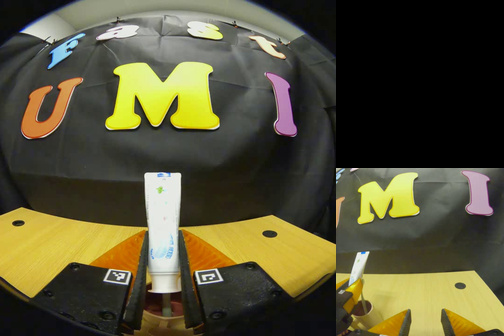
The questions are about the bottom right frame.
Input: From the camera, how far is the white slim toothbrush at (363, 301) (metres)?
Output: roughly 0.229 metres
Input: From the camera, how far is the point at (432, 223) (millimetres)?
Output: roughly 458 millimetres
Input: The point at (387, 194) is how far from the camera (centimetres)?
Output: roughly 43.9 centimetres
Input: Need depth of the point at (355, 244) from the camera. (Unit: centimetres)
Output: roughly 53.3 centimetres
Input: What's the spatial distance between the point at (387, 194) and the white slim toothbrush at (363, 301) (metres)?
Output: roughly 0.512 metres
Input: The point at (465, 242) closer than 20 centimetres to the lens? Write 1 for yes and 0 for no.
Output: 0
